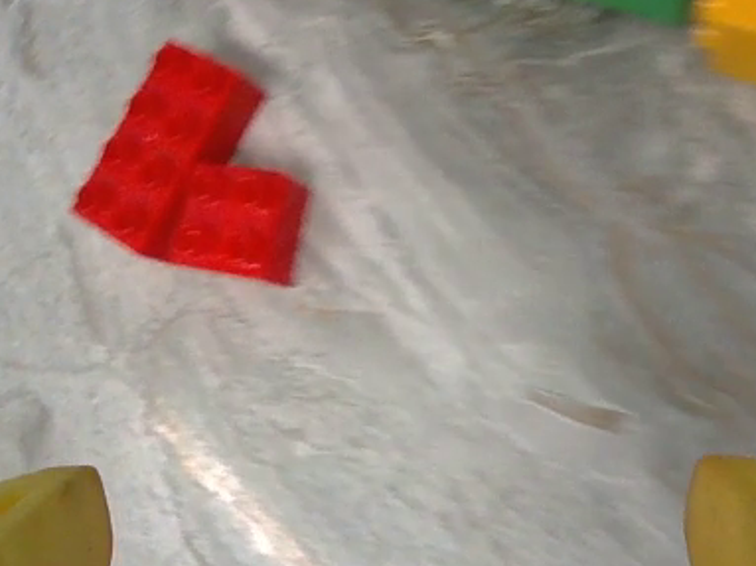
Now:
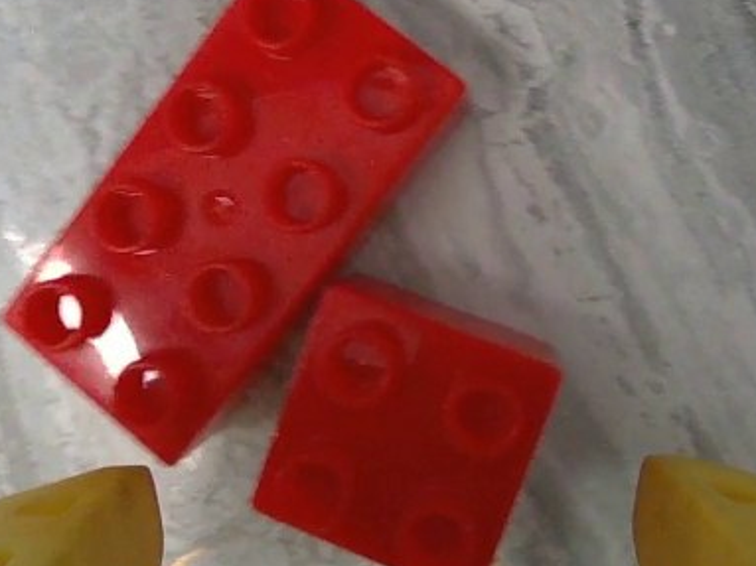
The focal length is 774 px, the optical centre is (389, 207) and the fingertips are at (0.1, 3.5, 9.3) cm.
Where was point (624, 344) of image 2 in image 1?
[342, 179]
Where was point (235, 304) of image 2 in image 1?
[158, 175]
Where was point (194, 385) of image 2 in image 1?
[144, 213]
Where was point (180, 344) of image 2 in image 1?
[139, 197]
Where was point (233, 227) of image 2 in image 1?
[156, 145]
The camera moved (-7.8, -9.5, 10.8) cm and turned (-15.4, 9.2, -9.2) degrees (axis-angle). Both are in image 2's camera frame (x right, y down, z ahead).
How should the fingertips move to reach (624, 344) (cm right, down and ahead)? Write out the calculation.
In image 1: (342, 179)
Lens distortion: small
Without the rotation = (342, 179) rotated by (15.4, -9.2, 9.2) degrees = (232, -58)
Shift in y = -58 - 344 = -402 px
Pixels from centre = -58 - 207 = -265 px
Depth = (focal length * move down - pixels from centre * move ahead) / shift = (774 * (-9.5) - (-265) * 10.8) / (-402) = (-7353 - (-2862)) / (-402) = -4491 / (-402) = 11.2 cm
Right of the camera = (x - centre x) * depth / focal length = (624 - 389) * 11.2 / 774 = 3.4 cm
Down from the camera = (y - centre y) * depth / focal length = (344 - 207) * 11.2 / 774 = 2.0 cm
From the fingertips = (right, down, depth) - fingertips = (3.4, 2.0, 11.2) - (0.1, 3.5, 9.3) = (3.3, -1.5, 1.9) cm
Between the fingers? no
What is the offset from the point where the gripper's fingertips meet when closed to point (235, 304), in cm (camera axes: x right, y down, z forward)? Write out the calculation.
In image 1: (158, 175)
Lens distortion: small
Without the rotation = (158, 175) rotated by (15.4, -9.2, 9.2) degrees = (23, -103)
Shift in y = -103 - 304 = -407 px
Pixels from centre = -103 - 207 = -310 px
Depth = (focal length * move down - pixels from centre * move ahead) / shift = (774 * (-9.5) - (-310) * 10.8) / (-407) = (-7353 - (-3348)) / (-407) = -4005 / (-407) = 9.8 cm
Right of the camera = (x - centre x) * depth / focal length = (235 - 389) * 9.8 / 774 = -1.9 cm
Down from the camera = (y - centre y) * depth / focal length = (304 - 207) * 9.8 / 774 = 1.2 cm
From the fingertips = (right, down, depth) - fingertips = (-1.9, 1.2, 9.8) - (0.1, 3.5, 9.3) = (-2.0, -2.3, 0.5) cm
Between the fingers? no
